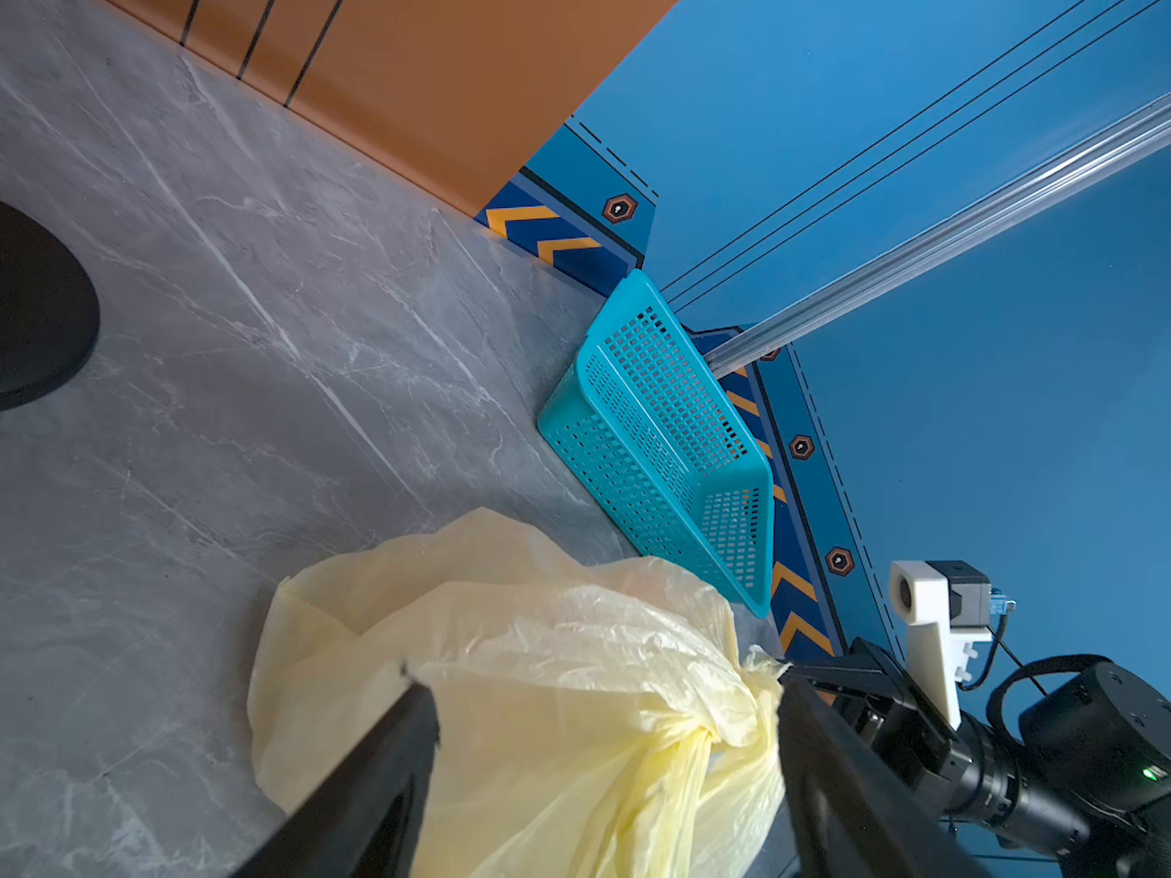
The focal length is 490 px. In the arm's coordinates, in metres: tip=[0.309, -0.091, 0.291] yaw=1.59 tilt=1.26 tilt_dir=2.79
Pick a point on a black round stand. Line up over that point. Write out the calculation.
Black round stand: at (39, 315)
Where the gripper would land: (197, 773)
Gap right in the picture ≈ -0.147 m
Gap up in the picture ≈ 0.179 m
Picture right, in the arm's axes = (cos(yaw), sin(yaw)) = (cos(1.59), sin(1.59)) = (-0.019, 1.000)
Picture up, in the arm's axes = (-sin(yaw), cos(yaw)) = (-1.000, -0.019)
Move = gap right · picture right + gap up · picture up = -0.147 · (-0.019, 1.000) + 0.179 · (-1.000, -0.019) = (-0.176, -0.150) m
Target = tip + move = (0.309, -0.091) + (-0.176, -0.150) = (0.133, -0.241) m
Distance to move = √((-0.176)² + (-0.150)²) = 0.231 m
Lined up already (within 0.02 m)? 0.231 ≥ 0.02, so no
